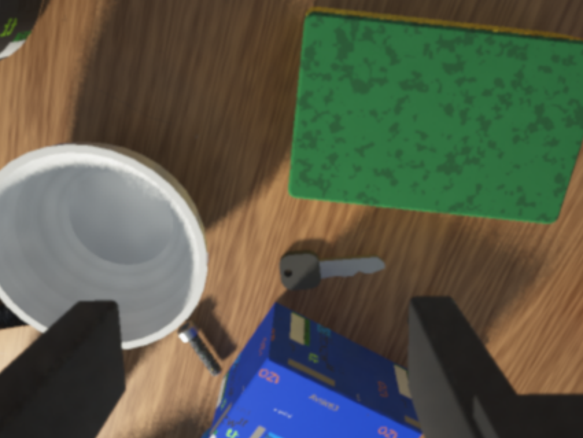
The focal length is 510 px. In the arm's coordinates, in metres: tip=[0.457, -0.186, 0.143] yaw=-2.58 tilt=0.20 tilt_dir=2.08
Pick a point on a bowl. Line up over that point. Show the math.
Bowl: pixel (92, 238)
Spot straight below the gripper: (287, 184)
Offset right in the image ≈ -0.086 m
Offset up in the image ≈ -0.022 m
Image right, in the arm's axes = (cos(yaw), sin(yaw)) = (cos(-2.58), sin(-2.58)) = (-0.846, -0.533)
Image up, in the arm's axes = (-sin(yaw), cos(yaw)) = (0.533, -0.846)
Move = offset right × image right + offset up × image up = -0.086 × (-0.846, -0.533) + (-0.022) × (0.533, -0.846) = (0.061, 0.064) m
New position = tip + move = (0.457, -0.186) + (0.061, 0.064) = (0.518, -0.122) m
Distance to move = √(0.061² + 0.064²) = 0.088 m
Lined up to begin with (within 0.02 m)? 0.088 ≥ 0.02, so no
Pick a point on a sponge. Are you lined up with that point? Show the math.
Sponge: pixel (441, 114)
Spot straight below the gripper: (287, 184)
Offset right in the image ≈ 0.053 m
Offset up in the image ≈ 0.039 m
Image right, in the arm's axes = (cos(yaw), sin(yaw)) = (cos(-2.58), sin(-2.58)) = (-0.846, -0.533)
Image up, in the arm's axes = (-sin(yaw), cos(yaw)) = (0.533, -0.846)
Move = offset right × image right + offset up × image up = 0.053 × (-0.846, -0.533) + 0.039 × (0.533, -0.846) = (-0.024, -0.061) m
New position = tip + move = (0.457, -0.186) + (-0.024, -0.061) = (0.433, -0.247) m
Distance to move = √((-0.024)² + (-0.061)²) = 0.066 m
Lined up (within 0.02 m)? 0.066 ≥ 0.02, so no
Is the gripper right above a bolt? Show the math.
Bolt: pixel (199, 346)
Spot straight below the gripper: (287, 184)
Offset right in the image ≈ -0.044 m
Offset up in the image ≈ -0.077 m
Image right, in the arm's axes = (cos(yaw), sin(yaw)) = (cos(-2.58), sin(-2.58)) = (-0.846, -0.533)
Image up, in the arm's axes = (-sin(yaw), cos(yaw)) = (0.533, -0.846)
Move = offset right × image right + offset up × image up = -0.044 × (-0.846, -0.533) + (-0.077) × (0.533, -0.846) = (-0.004, 0.089) m
New position = tip + move = (0.457, -0.186) + (-0.004, 0.089) = (0.453, -0.097) m
Distance to move = √((-0.004)² + 0.089²) = 0.089 m
Lined up (within 0.02 m)? 0.089 ≥ 0.02, so no
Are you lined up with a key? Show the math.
Key: pixel (321, 268)
Spot straight below the gripper: (287, 184)
Offset right in the image ≈ 0.014 m
Offset up in the image ≈ -0.038 m
Image right, in the arm's axes = (cos(yaw), sin(yaw)) = (cos(-2.58), sin(-2.58)) = (-0.846, -0.533)
Image up, in the arm's axes = (-sin(yaw), cos(yaw)) = (0.533, -0.846)
Move = offset right × image right + offset up × image up = 0.014 × (-0.846, -0.533) + (-0.038) × (0.533, -0.846) = (-0.032, 0.025) m
New position = tip + move = (0.457, -0.186) + (-0.032, 0.025) = (0.425, -0.161) m
Distance to move = √((-0.032)² + 0.025²) = 0.041 m
Lined up (within 0.02 m)? 0.041 ≥ 0.02, so no
